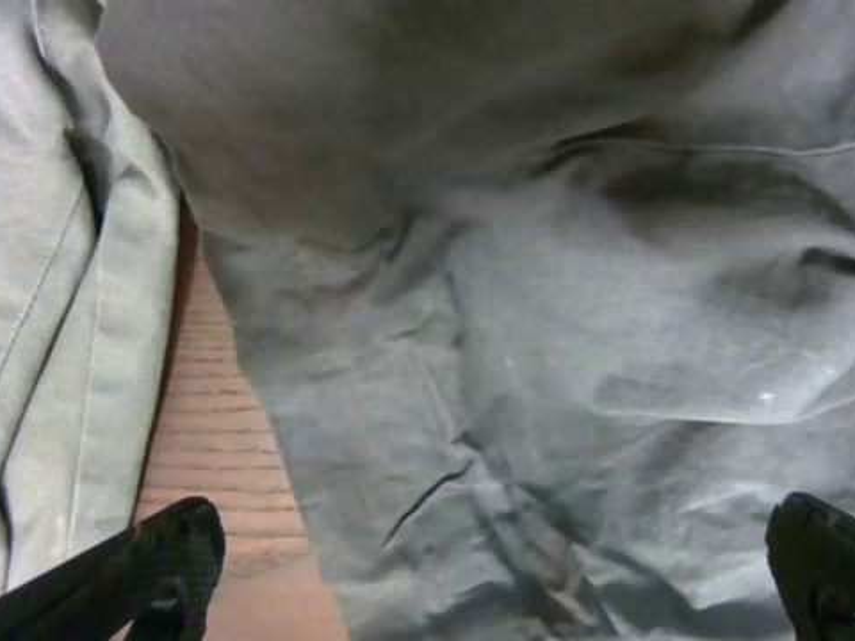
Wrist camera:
If this photo were rotated 360 degrees, which side would the grey fabric at pixel (x=48, y=184) be on, right or left? left
Nudging the grey cloth at pixel (x=633, y=241) so it sits further from the image's vertical centre line means moving it which way, left or right? right
